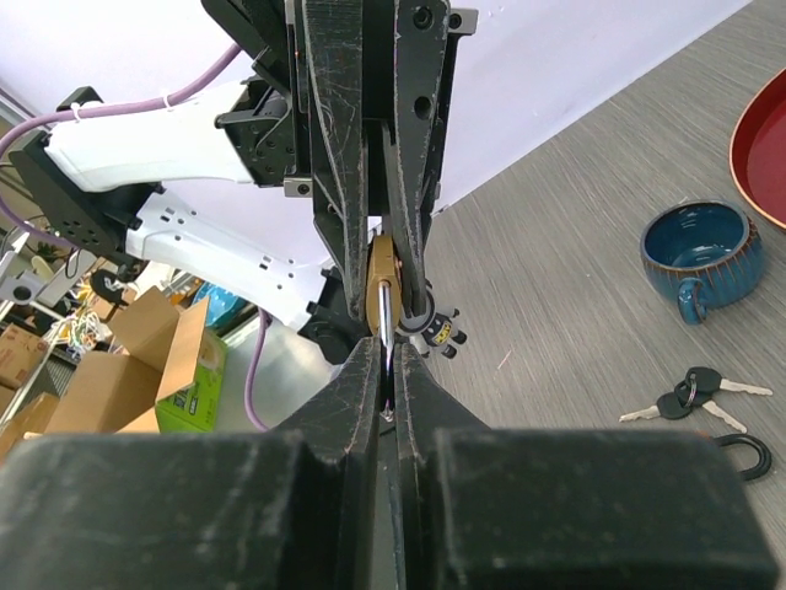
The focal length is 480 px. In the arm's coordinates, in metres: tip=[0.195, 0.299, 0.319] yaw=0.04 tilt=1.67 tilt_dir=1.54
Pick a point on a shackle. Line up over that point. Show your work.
Shackle: pixel (386, 322)
Going straight down, the gripper lands: below the picture
Offset right in the picture: about 0.000 m
Offset up in the picture: about 0.012 m
Picture right, in the arm's axes = (cos(yaw), sin(yaw)) = (cos(0.04), sin(0.04)) = (0.999, 0.040)
Picture up, in the arm's axes = (-sin(yaw), cos(yaw)) = (-0.040, 0.999)
Move = offset right * picture right + offset up * picture up = 0.000 * (0.999, 0.040) + 0.012 * (-0.040, 0.999) = (0.000, 0.012) m
Goal = tip + move = (0.195, 0.299) + (0.000, 0.012) = (0.195, 0.311) m
Distance to move = sqrt(0.000^2 + 0.012^2) = 0.012 m
Already lined up (within 0.02 m)? 0.012 < 0.02, so yes
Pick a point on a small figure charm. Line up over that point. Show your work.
Small figure charm: pixel (440, 334)
Going straight down, the gripper lands: below the picture
Offset right in the picture: about -0.010 m
Offset up in the picture: about 0.055 m
Picture right, in the arm's axes = (cos(yaw), sin(yaw)) = (cos(0.04), sin(0.04)) = (0.999, 0.040)
Picture up, in the arm's axes = (-sin(yaw), cos(yaw)) = (-0.040, 0.999)
Move = offset right * picture right + offset up * picture up = -0.010 * (0.999, 0.040) + 0.055 * (-0.040, 0.999) = (-0.012, 0.055) m
Goal = tip + move = (0.195, 0.299) + (-0.012, 0.055) = (0.183, 0.354) m
Distance to move = sqrt((-0.012)^2 + 0.055^2) = 0.056 m
Already lined up (within 0.02 m)? 0.056 >= 0.02, so no
